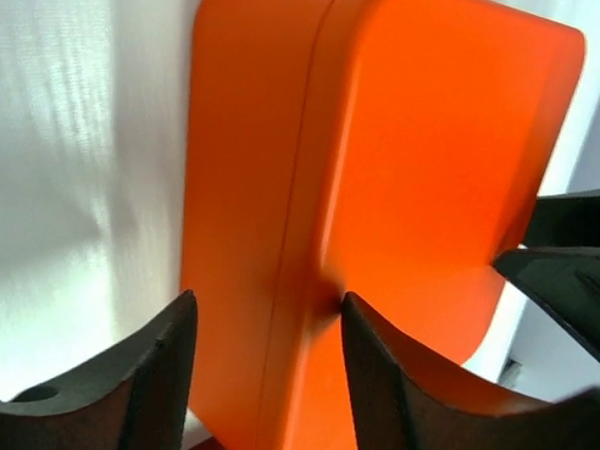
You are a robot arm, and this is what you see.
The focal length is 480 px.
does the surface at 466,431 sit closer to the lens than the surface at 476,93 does yes
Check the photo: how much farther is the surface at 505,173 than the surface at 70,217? by 0.071 m
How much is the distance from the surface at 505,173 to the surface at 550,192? My estimate is 0.365 m.
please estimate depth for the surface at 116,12 Approximately 0.129 m.
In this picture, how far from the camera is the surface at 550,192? I'd say 0.527 m.
